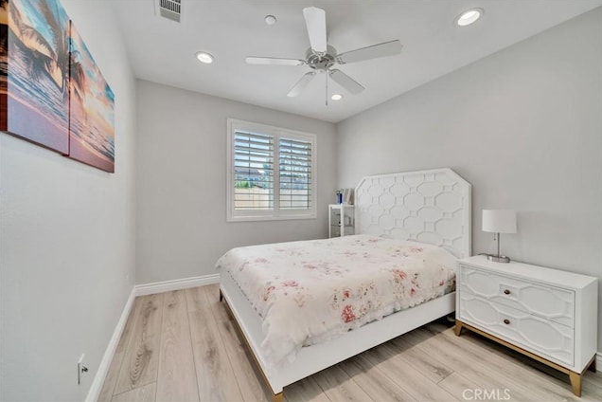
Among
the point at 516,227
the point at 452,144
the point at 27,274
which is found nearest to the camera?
the point at 27,274

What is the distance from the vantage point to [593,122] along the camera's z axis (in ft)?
5.87

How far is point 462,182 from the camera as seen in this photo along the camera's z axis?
2.55 meters

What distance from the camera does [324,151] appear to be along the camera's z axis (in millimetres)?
4449

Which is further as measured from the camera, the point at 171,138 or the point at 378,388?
the point at 171,138

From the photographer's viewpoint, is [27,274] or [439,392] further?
[439,392]

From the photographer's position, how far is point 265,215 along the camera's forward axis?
3.85m

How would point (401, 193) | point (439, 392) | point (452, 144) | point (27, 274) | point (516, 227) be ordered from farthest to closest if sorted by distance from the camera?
1. point (401, 193)
2. point (452, 144)
3. point (516, 227)
4. point (439, 392)
5. point (27, 274)

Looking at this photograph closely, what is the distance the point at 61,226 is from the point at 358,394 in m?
1.92

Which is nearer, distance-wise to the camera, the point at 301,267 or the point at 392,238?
the point at 301,267

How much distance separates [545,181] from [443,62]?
5.11 feet

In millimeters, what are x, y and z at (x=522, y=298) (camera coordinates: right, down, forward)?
(1710, 749, 1782)

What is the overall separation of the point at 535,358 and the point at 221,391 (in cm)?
226

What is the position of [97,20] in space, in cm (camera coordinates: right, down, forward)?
(-135, -120, 154)

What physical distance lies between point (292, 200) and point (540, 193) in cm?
307

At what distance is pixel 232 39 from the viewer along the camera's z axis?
218 cm

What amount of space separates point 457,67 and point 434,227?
185 cm

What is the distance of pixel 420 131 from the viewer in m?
3.06

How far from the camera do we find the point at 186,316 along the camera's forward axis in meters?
2.47

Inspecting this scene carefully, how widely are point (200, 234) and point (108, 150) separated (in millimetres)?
1854

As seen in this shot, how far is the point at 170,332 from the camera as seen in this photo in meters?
2.18

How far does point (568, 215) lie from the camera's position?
6.24 ft

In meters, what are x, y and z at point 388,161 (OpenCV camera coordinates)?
(1.33, -0.60, 3.51)
